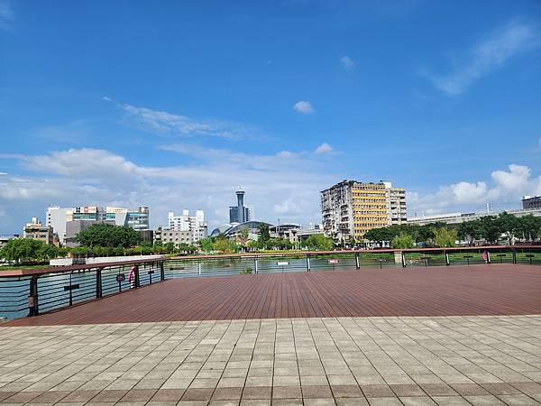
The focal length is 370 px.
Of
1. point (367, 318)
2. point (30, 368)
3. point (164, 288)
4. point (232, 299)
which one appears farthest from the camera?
point (164, 288)

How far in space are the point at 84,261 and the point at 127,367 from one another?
7761 centimetres

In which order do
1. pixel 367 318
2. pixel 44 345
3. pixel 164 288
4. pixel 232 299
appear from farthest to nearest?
pixel 164 288 → pixel 232 299 → pixel 367 318 → pixel 44 345

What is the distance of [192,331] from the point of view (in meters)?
6.50

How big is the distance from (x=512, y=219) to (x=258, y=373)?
301 ft

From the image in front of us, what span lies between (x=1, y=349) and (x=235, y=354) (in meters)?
3.76

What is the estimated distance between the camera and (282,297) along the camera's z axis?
10.1m

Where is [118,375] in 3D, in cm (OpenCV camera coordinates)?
(-179, 203, 437)

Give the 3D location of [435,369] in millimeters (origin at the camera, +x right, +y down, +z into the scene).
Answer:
(1895, 1906, 4254)

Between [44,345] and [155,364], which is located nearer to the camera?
[155,364]

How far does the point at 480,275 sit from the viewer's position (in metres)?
13.9

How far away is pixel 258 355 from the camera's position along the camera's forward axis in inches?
197

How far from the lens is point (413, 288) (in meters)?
11.1

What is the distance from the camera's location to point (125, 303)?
9969 millimetres

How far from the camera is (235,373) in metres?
4.32

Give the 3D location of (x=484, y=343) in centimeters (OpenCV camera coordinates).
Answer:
(305, 199, 528)

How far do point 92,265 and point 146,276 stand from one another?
9.97 meters

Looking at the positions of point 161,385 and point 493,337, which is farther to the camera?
point 493,337

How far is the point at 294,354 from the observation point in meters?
4.98

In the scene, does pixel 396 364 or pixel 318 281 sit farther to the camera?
pixel 318 281

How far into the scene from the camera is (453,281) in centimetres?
1250

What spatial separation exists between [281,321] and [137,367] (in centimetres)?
303

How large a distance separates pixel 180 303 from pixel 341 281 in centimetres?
609
